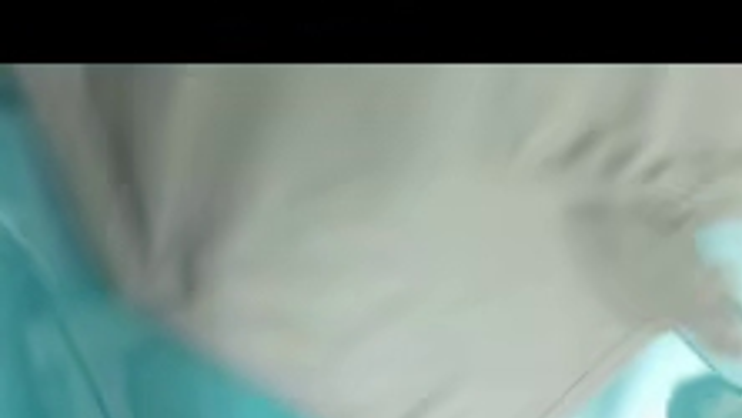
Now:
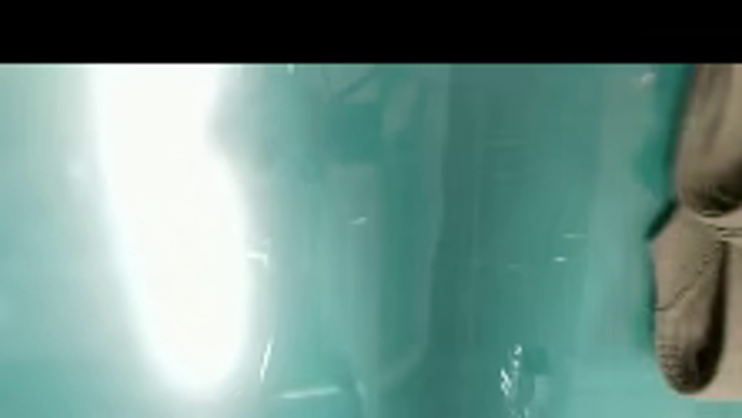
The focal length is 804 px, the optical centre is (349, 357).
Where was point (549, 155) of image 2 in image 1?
out of view
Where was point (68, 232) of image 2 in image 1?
out of view
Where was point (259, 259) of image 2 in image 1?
out of view
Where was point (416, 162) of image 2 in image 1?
out of view
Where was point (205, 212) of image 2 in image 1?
out of view
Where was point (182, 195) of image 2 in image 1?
out of view
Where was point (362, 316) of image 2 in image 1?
out of view
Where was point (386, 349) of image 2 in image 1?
out of view
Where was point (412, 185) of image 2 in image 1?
out of view
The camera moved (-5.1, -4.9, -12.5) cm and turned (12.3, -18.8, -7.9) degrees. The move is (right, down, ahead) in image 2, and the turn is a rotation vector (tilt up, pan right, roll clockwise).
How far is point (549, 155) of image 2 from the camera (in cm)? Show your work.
In image 1: out of view, so can't triangulate
Estimated depth ≈ 32.0 cm
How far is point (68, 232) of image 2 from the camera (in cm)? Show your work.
In image 1: out of view, so can't triangulate
Estimated depth ≈ 32.3 cm
